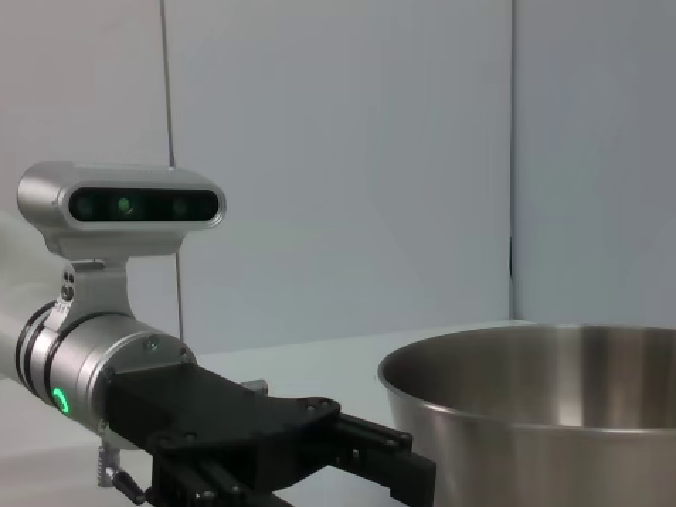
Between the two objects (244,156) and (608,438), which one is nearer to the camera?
(608,438)

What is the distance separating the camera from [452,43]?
3.129 feet

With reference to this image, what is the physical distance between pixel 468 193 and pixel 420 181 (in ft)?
0.21

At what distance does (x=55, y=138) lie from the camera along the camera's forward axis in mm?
820

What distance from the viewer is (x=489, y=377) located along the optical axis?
0.56 metres

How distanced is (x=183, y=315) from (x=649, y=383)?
0.49 metres

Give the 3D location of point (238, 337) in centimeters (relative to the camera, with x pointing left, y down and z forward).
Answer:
(10.4, 8.9, 90.3)

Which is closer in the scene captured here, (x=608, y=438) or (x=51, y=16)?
(x=608, y=438)

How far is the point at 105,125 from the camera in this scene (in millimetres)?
835

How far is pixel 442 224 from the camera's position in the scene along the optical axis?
978mm

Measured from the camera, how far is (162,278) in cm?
87.1

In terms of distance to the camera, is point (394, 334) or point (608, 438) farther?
point (394, 334)

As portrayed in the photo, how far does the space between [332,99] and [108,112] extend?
22.6 cm

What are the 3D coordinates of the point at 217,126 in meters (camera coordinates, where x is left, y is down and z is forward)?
(0.120, -0.127, 0.867)

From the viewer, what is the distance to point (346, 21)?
2.965 feet

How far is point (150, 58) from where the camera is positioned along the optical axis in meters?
0.84

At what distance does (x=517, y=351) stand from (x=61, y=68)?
0.51m

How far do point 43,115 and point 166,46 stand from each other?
0.13m

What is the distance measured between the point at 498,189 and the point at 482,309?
144 mm

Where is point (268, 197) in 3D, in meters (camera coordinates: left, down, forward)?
(0.072, -0.058, 0.896)

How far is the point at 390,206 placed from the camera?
37.40 inches
